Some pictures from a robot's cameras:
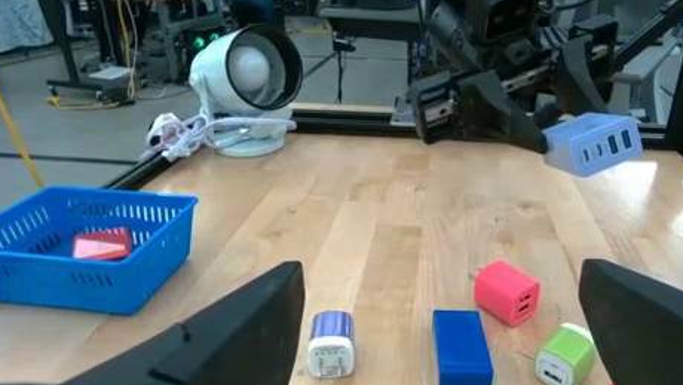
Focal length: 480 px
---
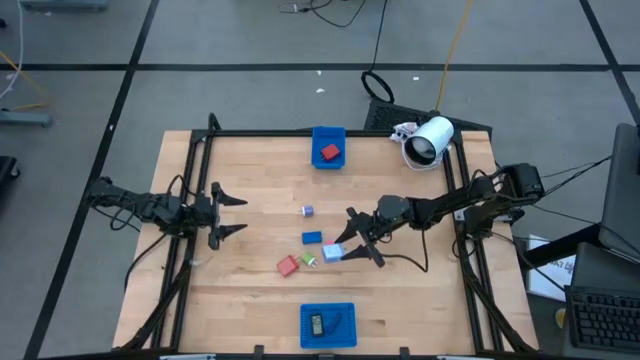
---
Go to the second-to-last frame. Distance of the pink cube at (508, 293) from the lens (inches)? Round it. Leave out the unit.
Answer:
14
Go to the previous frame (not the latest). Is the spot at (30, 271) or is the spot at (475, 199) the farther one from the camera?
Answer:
spot at (475, 199)
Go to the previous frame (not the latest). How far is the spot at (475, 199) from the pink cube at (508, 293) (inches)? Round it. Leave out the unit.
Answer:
9
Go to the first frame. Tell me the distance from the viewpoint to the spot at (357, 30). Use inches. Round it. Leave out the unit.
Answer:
49
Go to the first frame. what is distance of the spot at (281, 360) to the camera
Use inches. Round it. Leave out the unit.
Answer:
4
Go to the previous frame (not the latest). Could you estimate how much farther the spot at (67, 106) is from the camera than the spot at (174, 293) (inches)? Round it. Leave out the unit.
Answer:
138
